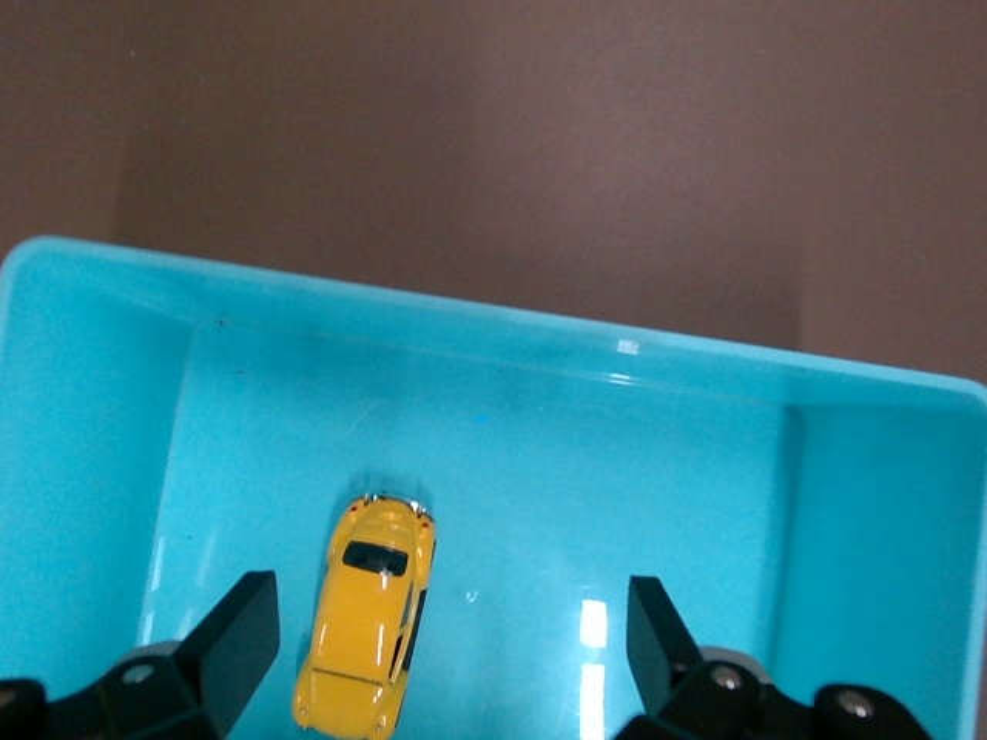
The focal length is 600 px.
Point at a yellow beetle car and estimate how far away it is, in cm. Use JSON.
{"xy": [369, 614], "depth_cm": 24.3}
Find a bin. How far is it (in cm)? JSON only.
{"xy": [94, 387], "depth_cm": 22.6}
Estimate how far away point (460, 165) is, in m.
0.291
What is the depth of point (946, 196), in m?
0.291
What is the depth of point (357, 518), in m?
0.255
